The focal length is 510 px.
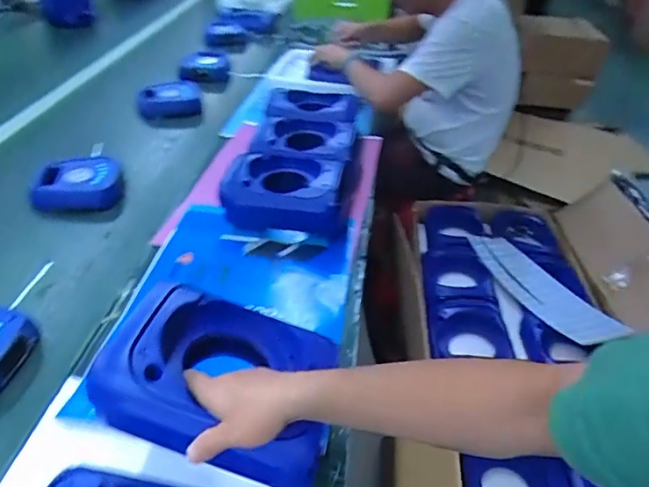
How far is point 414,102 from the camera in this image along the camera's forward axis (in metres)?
1.29

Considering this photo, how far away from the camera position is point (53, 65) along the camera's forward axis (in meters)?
1.82

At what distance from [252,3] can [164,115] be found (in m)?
0.59

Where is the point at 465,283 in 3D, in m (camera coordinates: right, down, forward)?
(0.346, 0.098, 1.237)

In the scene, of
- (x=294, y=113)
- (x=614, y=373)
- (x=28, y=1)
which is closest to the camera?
(x=614, y=373)

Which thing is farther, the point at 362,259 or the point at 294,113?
the point at 294,113

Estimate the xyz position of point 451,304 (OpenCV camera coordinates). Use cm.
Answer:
(27.9, 13.4, 110.7)

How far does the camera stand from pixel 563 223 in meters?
1.32

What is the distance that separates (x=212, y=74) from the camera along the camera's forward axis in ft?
4.56

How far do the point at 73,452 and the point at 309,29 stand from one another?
1349 millimetres

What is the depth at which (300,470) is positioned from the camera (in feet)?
1.61

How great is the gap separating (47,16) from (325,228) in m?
1.38

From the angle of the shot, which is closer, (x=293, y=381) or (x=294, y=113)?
(x=293, y=381)

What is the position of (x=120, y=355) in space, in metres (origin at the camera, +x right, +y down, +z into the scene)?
(-0.189, 0.104, 0.470)

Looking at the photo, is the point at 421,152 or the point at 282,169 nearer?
the point at 282,169

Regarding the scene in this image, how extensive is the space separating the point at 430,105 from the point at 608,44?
1271 mm

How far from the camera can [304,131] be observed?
1.08 metres

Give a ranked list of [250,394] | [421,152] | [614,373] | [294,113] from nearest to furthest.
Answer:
[614,373], [250,394], [294,113], [421,152]

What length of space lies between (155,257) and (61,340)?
193 millimetres

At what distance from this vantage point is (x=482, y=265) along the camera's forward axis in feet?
4.06

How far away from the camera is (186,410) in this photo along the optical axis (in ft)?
1.50

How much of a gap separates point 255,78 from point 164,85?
0.25 m

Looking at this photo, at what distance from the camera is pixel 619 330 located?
980 mm
